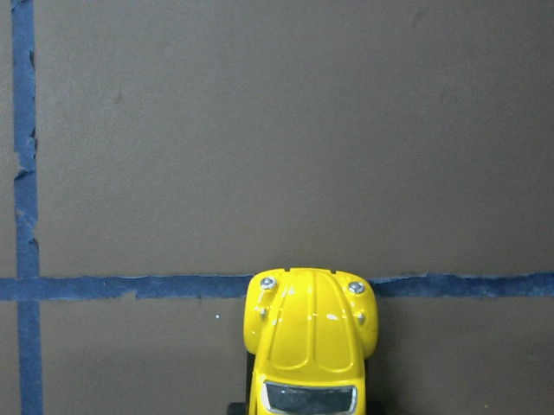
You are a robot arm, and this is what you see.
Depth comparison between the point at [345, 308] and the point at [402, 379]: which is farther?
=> Farther: the point at [402, 379]
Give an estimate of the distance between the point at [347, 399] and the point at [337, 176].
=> I get 8.2 centimeters.
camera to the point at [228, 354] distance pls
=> About 16.5 centimeters from the camera.
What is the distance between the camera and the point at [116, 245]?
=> 16.8 centimeters, roughly.
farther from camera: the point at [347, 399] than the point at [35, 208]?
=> no
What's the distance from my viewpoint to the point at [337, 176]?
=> 16.2 centimeters.
